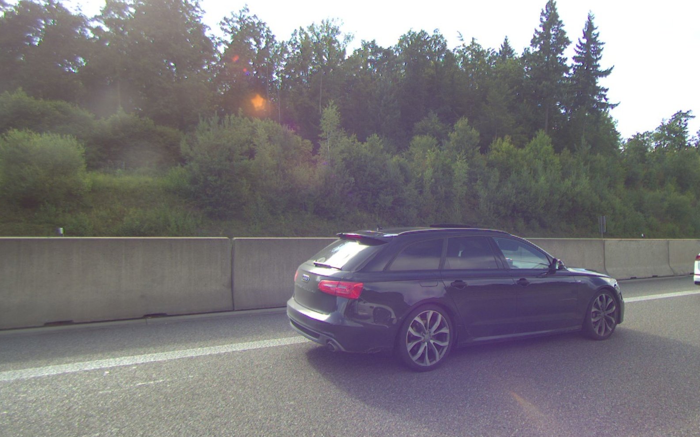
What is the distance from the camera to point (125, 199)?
1090 inches

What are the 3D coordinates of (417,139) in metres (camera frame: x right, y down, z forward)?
(7.71, -8.64, 49.42)

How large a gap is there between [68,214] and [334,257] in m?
25.7

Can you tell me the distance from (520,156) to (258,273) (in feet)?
164

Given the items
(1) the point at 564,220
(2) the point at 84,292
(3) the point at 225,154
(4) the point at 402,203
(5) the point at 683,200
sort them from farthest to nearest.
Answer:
(5) the point at 683,200, (1) the point at 564,220, (4) the point at 402,203, (3) the point at 225,154, (2) the point at 84,292

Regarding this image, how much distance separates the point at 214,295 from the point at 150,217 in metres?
20.9

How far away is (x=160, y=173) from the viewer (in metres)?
34.4

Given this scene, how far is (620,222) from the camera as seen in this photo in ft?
158

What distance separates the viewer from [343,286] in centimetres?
410

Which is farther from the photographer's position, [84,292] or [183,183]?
[183,183]

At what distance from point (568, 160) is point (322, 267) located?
55106 mm

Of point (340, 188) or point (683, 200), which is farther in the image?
point (683, 200)

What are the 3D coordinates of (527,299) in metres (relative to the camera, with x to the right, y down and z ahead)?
(2.11, 0.92, 5.02)

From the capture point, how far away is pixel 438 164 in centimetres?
4008

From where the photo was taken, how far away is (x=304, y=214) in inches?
1227

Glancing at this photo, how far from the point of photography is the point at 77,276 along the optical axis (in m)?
6.47

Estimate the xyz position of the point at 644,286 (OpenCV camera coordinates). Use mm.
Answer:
(7442, 1642, 10536)

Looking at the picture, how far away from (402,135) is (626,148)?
33.9m

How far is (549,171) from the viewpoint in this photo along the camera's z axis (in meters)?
46.9

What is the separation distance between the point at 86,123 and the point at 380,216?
24221mm

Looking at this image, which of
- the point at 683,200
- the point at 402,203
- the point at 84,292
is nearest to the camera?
the point at 84,292

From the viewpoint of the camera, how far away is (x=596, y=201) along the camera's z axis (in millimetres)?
47506

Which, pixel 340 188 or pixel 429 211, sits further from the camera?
pixel 429 211
